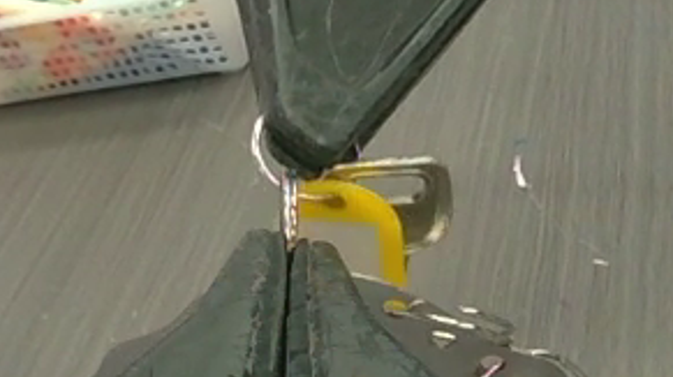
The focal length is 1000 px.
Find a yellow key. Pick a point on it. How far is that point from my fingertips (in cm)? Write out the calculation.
Where the fingertips would meet: at (283, 256), depth: about 14.9 cm
Yellow key: at (338, 200), depth: about 16.6 cm
Forward = object depth - fingertip depth = 16.6 - 14.9 = 1.7 cm
Right of the fingertips: about 0.9 cm
Down from the fingertips: about -0.7 cm
Straight-line distance = sqrt(forward^2 + right^2 + down^2) = sqrt(1.7^2 + 0.9^2 + (-0.7)^2) = 2.0 cm
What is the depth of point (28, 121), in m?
0.823
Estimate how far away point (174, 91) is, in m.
0.800
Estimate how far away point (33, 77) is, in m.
0.805
